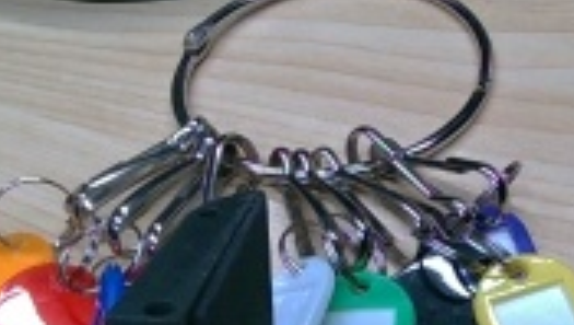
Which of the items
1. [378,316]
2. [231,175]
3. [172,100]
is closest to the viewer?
[378,316]

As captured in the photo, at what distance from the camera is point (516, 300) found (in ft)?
0.408

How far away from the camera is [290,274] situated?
14.2cm

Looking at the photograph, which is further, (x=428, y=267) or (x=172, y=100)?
(x=172, y=100)

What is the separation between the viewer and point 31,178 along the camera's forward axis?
18.6 cm

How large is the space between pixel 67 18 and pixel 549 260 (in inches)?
6.73

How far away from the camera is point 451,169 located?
0.144 meters

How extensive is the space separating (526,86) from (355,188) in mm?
56

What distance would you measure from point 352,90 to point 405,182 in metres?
0.039

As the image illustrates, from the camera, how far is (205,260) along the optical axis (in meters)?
0.080

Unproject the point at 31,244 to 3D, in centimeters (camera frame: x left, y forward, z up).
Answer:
(5.4, 16.4, -1.8)

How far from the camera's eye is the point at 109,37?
226 mm

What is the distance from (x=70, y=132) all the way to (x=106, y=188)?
35 mm

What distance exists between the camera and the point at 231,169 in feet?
0.556

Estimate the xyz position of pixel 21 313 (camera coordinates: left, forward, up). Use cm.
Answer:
(5.1, 14.7, -3.0)

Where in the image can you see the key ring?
(339, 73)

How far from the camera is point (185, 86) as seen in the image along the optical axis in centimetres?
20.0

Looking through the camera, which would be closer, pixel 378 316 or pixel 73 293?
pixel 378 316
